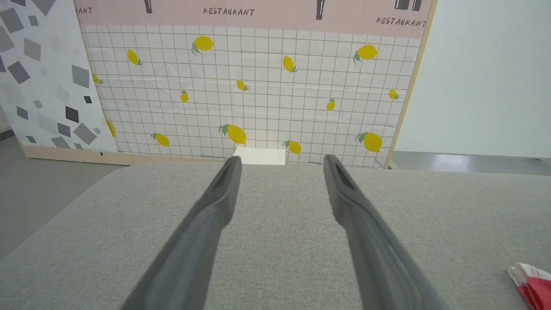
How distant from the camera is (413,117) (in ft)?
3.31

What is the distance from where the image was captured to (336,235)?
0.25 m

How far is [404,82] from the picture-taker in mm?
769

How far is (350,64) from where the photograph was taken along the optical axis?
2.466ft

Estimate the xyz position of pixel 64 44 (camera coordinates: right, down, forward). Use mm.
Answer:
(-787, -384, 751)

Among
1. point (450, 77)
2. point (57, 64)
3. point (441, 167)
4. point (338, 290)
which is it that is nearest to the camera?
point (338, 290)

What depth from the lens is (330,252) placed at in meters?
0.23

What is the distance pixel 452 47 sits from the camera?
0.86 m

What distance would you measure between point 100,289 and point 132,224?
0.09m

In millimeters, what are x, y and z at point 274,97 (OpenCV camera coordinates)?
(1, -192, 818)

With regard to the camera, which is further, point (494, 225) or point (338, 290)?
point (494, 225)

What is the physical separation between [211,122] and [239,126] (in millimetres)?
115

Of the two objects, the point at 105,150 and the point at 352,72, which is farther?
the point at 105,150

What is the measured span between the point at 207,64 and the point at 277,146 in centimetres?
41.9

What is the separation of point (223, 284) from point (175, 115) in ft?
2.64

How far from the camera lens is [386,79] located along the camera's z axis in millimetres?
767

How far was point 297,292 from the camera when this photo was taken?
19.3 centimetres

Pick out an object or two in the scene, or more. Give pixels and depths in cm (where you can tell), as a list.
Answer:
- lemon-patterned panel (258,86): 80.1 cm
- garment (531,281)
